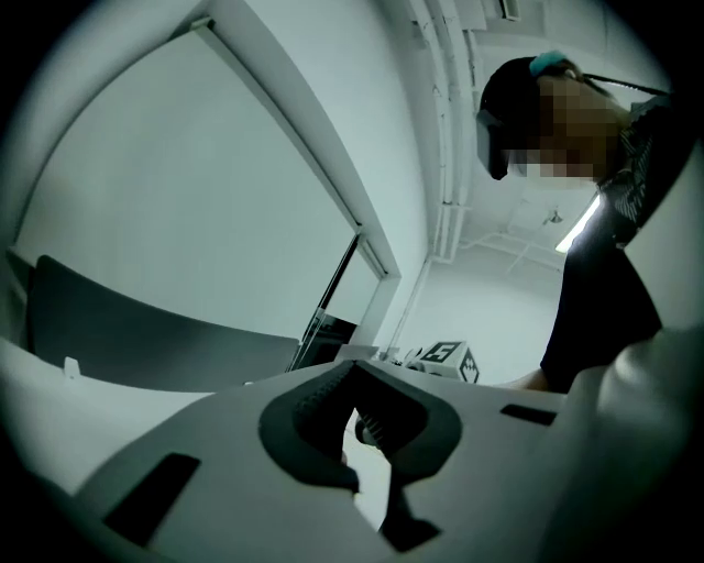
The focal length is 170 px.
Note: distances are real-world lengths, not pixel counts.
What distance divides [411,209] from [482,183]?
1.528 meters

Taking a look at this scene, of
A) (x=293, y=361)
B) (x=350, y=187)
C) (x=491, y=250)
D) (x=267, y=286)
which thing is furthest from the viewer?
(x=491, y=250)

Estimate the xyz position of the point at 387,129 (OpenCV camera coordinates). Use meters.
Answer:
(0.206, -0.881, 0.761)

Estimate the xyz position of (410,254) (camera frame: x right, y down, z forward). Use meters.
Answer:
(0.665, -0.294, 1.823)

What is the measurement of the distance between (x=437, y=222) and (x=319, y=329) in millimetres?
2016

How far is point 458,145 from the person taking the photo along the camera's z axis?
1119 millimetres

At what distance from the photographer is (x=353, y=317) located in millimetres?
1511

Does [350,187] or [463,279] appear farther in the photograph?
[463,279]

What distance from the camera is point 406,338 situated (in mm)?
2683

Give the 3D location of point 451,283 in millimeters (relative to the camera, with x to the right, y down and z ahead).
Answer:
(1781, 50, 2737)

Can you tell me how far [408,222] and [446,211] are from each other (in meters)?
0.782

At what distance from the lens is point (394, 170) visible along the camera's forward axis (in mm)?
963

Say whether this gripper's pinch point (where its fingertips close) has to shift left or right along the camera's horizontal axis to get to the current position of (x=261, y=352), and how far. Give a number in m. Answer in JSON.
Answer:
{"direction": "left", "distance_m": 0.320}

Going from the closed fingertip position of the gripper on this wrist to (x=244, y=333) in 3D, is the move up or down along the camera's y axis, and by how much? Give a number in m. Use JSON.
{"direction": "down", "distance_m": 0.108}

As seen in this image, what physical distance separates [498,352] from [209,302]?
345.1cm

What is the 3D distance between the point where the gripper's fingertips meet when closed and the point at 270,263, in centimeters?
64.0

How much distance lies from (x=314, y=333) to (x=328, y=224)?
0.716m

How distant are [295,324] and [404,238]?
1.174m

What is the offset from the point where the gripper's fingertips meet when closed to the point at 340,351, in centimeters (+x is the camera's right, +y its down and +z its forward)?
(-7.7, 36.0, 81.4)

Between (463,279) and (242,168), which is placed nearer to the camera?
(242,168)

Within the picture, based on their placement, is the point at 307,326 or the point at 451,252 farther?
the point at 451,252

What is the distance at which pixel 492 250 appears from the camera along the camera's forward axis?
2653 millimetres

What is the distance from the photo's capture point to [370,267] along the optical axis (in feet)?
4.958

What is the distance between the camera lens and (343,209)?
2.969ft

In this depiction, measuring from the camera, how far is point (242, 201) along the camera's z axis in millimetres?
470

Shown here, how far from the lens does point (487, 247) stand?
2702 mm

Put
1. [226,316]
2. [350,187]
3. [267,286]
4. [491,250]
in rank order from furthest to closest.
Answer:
[491,250]
[350,187]
[267,286]
[226,316]
